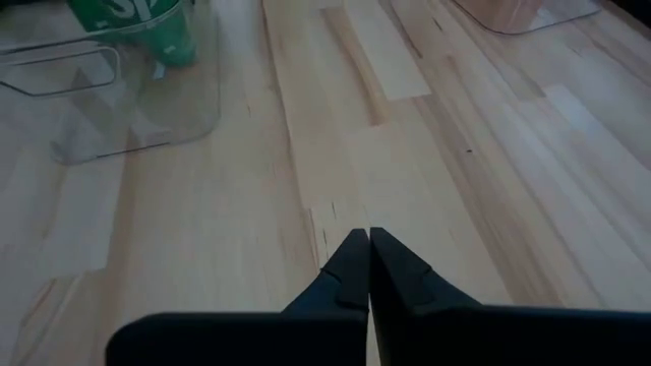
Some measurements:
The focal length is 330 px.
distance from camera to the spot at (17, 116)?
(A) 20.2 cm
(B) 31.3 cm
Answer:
B
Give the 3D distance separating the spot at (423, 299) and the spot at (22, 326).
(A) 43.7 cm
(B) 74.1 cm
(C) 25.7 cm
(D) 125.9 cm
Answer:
C
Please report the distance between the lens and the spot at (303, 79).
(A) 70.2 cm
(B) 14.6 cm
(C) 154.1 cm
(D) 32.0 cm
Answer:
D
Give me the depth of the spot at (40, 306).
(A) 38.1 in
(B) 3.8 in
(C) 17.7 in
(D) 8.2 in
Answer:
D
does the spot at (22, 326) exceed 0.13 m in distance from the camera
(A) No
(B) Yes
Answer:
B
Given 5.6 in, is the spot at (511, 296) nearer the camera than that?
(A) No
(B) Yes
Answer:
A
